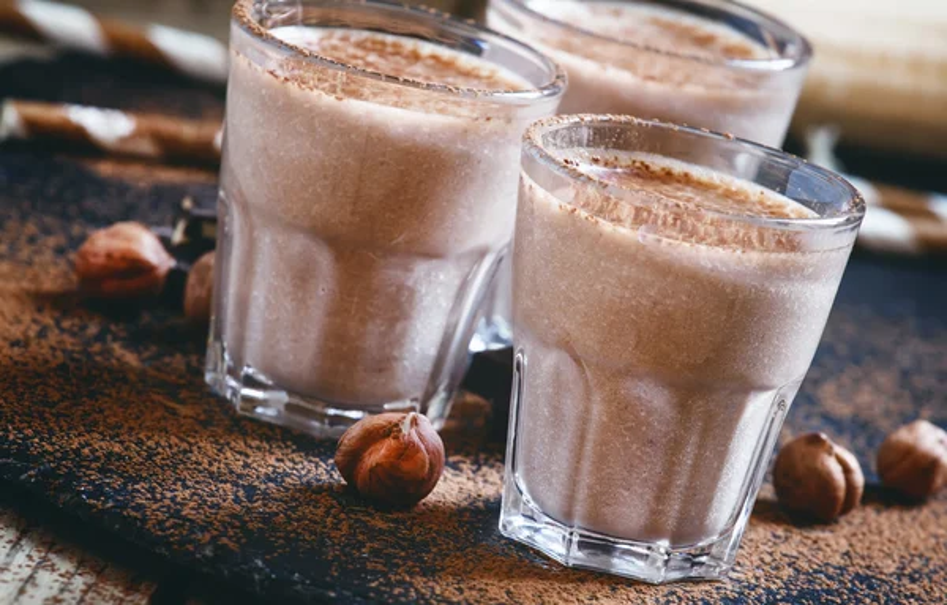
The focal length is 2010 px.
- Planning a pinch grasp on the hazelnut at <392, 458>: how wide is it in cm? Answer in a sentence.
- The real width of the hazelnut at <392, 458> is roughly 1.6 centimetres.
- how wide would u say the glass tumbler at <658, 337> is
Use cm. Answer in a sentence.
- A grasp on the glass tumbler at <658, 337> requires a jaw opening of about 4.4 centimetres.
- Please determine how far apart the glass rim at <722, 139> and the glass tumbler at <658, 337> are. Use cm. Answer in a sentence.
- The glass rim at <722, 139> and the glass tumbler at <658, 337> are 4.1 centimetres apart.
- What size is the glass tumbler at <658, 337> along its longest edge in cm? Answer in a sentence.
- Measured along its longest side, the glass tumbler at <658, 337> is about 6.6 centimetres.
- I want to know how far the creamy foam top at <679, 201> is from the camera. Use cm. Answer in a sentence.
- Seen from the camera, the creamy foam top at <679, 201> lies at a depth of 28.7 centimetres.
